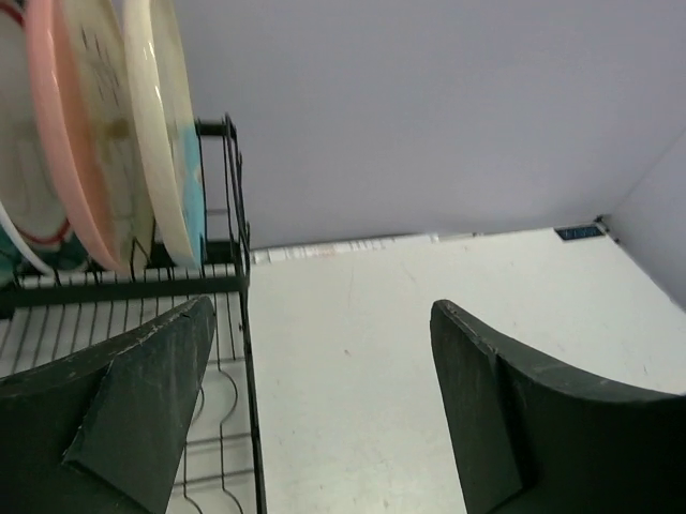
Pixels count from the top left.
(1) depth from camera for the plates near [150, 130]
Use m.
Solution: The camera is 0.224m from the plates near [150, 130].
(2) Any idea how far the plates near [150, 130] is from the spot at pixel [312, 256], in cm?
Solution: The distance is about 44.1cm.
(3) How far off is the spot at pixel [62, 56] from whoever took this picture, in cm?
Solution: Roughly 22.5cm.
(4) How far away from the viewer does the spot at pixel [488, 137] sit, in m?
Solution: Roughly 0.615m from the viewpoint.
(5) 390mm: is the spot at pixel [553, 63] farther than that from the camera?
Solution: yes
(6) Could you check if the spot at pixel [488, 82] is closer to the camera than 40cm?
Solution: no
